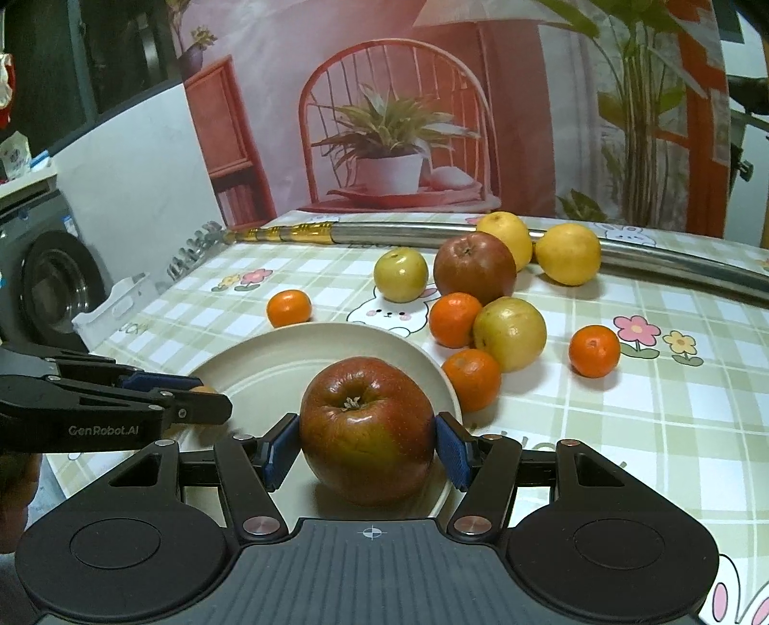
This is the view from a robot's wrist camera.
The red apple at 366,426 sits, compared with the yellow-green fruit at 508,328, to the left in the photo.
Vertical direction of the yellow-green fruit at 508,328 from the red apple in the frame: up
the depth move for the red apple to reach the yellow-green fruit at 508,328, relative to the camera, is farther
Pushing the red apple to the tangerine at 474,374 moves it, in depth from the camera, farther
